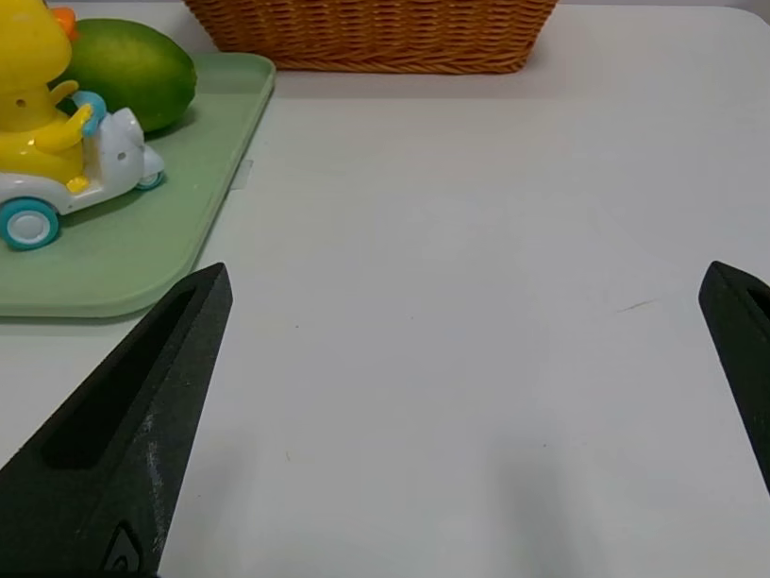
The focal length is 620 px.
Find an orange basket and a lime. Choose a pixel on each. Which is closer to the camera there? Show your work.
Orange basket: at (332, 18), depth ≈ 41.4 cm
Lime: at (130, 65), depth ≈ 33.2 cm
Comparison: 33.2 < 41.4
Closer to the camera: lime
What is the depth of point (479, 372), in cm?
23.1
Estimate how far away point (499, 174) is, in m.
0.346
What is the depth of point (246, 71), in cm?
44.0
